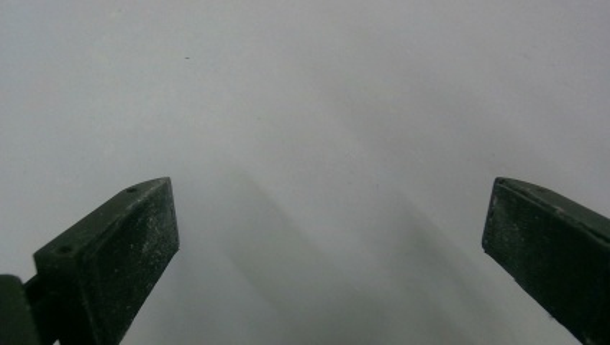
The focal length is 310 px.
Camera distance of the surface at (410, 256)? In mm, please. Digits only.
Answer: 113
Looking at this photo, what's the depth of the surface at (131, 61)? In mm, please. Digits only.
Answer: 133
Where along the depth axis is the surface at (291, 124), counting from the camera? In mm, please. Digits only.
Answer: 126
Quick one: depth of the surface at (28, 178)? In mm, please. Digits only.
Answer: 119
